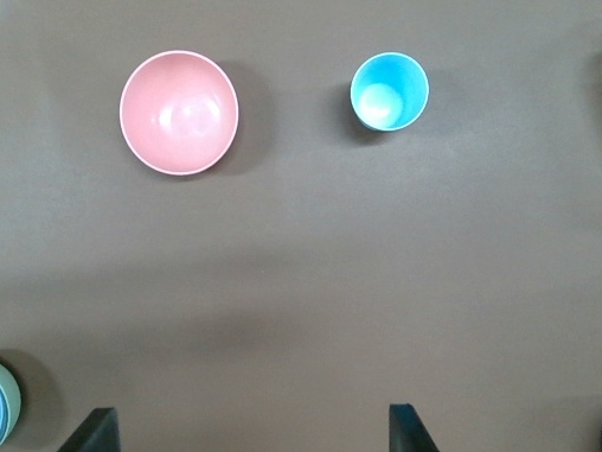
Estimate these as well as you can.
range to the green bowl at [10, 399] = 54.4 centimeters.
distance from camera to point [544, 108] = 53.6 centimeters.
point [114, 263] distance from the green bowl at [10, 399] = 20.8 centimeters.
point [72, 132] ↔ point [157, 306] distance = 24.4 centimeters.
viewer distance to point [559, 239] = 54.5 centimeters.
